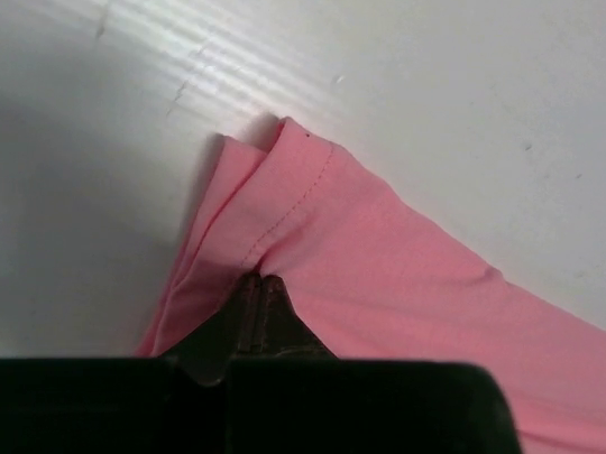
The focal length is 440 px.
### What's the distance from my viewpoint to the shirt at x=411, y=288? Give it in centimeters.
about 17.5 centimeters

### What's the camera's distance to point x=367, y=176? Give it in centimeters.
about 15.2 centimeters

### Does point x=432, y=295 lie farther from the camera than point x=71, y=272?
yep

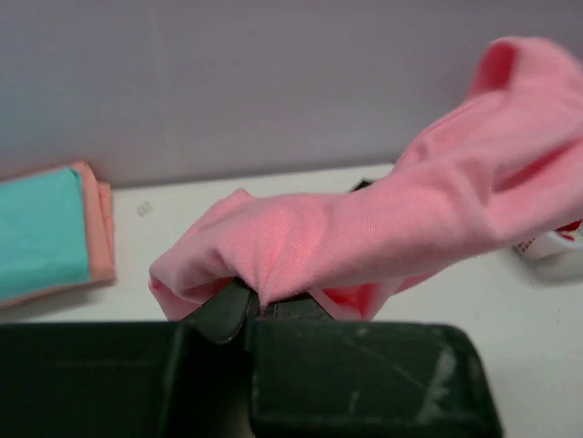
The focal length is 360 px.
### What's the distance from my viewpoint to point x=400, y=189? Give it in centimeters.
about 12.8 centimeters

### What's the camera's distance to the folded salmon-orange t-shirt at x=96, y=232? Give it in centimeters.
about 51.9 centimeters

### Does point x=240, y=153 lie farther from the camera than point x=165, y=107?
yep

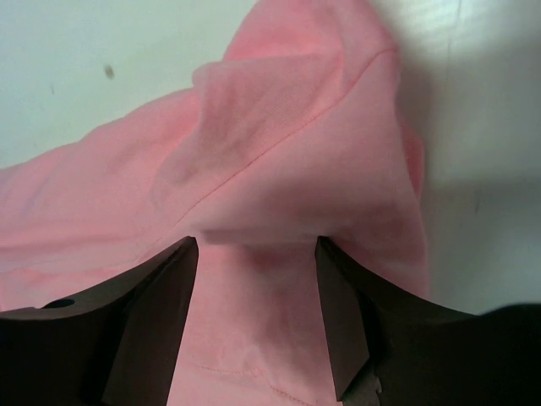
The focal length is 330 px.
### What's the distance from my viewpoint to the pink shirt at x=279, y=127? Give it in centimeters.
about 13.2 centimeters

### What's the camera's distance to point x=232, y=282? Give it in centimeters.
about 16.7 centimeters

### Does point x=510, y=114 lie farther from the camera than point x=304, y=172?
nope

